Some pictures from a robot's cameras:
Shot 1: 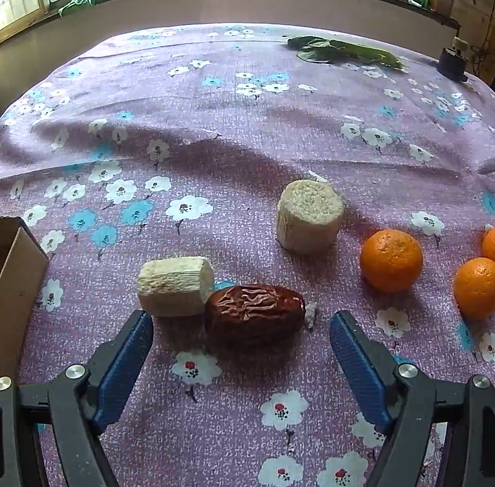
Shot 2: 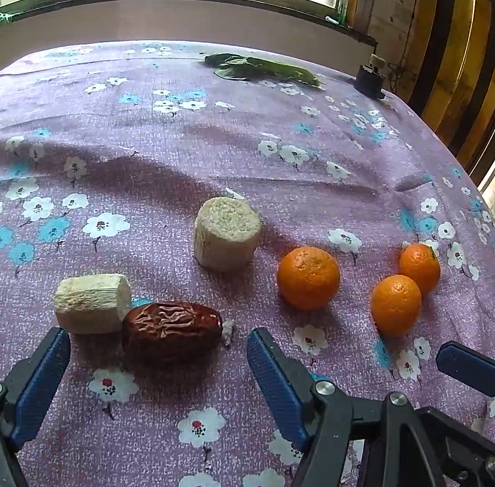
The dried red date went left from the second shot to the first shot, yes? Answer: no
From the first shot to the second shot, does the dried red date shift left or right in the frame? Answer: left
